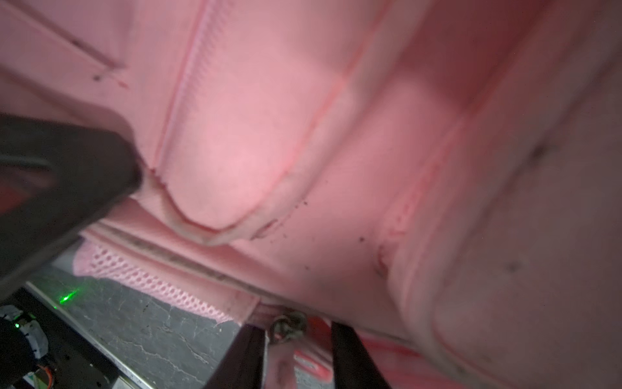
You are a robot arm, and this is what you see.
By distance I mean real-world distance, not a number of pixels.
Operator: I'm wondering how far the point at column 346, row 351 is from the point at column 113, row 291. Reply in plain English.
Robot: The segment joining the point at column 113, row 291 and the point at column 346, row 351 has a length of 23.0 cm.
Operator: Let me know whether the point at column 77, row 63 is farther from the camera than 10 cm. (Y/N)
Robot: N
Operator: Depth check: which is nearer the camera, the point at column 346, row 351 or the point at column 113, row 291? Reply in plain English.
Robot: Between the point at column 113, row 291 and the point at column 346, row 351, the nearer to the camera turns out to be the point at column 346, row 351.
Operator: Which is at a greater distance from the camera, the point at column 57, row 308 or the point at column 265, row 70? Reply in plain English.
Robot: Checking the point at column 57, row 308 against the point at column 265, row 70, the farther from the camera turns out to be the point at column 57, row 308.
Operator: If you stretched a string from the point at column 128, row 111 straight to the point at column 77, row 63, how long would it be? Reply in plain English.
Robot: From the point at column 128, row 111 to the point at column 77, row 63 it is 1.8 cm.
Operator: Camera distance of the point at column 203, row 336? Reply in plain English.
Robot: Seen from the camera, the point at column 203, row 336 lies at a depth of 19.0 cm.
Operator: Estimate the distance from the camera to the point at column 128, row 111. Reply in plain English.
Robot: From the viewpoint of this photo, the point at column 128, row 111 is 6.2 cm away.
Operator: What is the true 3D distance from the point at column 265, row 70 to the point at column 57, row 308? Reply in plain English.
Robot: The real-world distance between the point at column 265, row 70 and the point at column 57, row 308 is approximately 32.0 cm.
